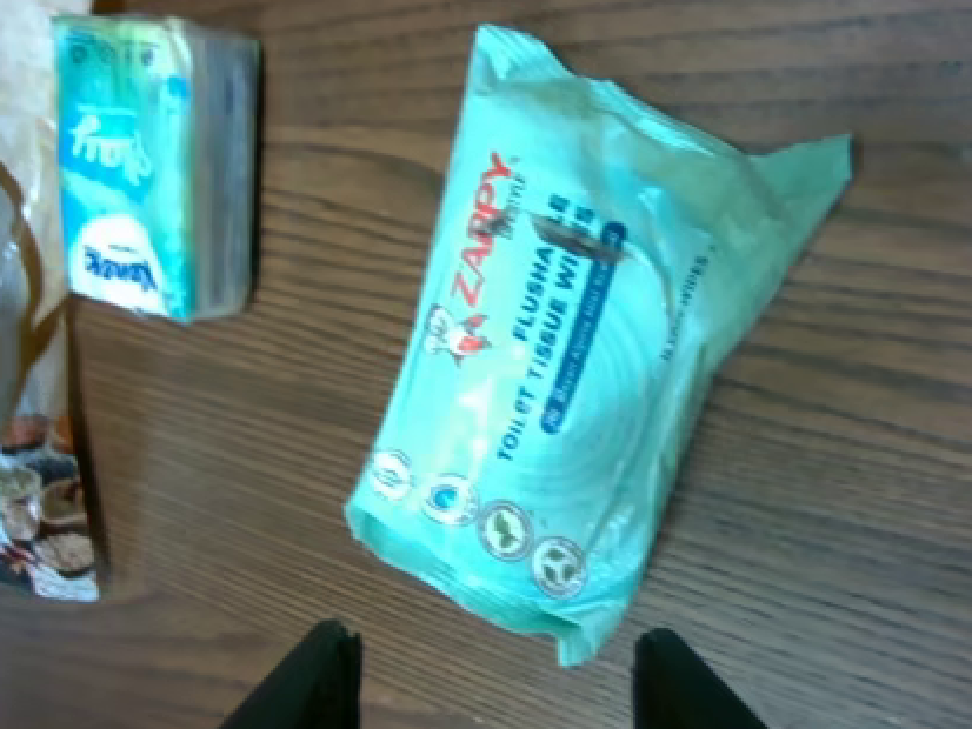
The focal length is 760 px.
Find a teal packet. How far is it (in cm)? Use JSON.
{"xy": [622, 236], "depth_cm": 14.4}
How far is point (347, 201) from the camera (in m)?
0.202
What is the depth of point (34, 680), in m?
0.329
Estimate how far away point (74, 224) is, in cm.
20.9
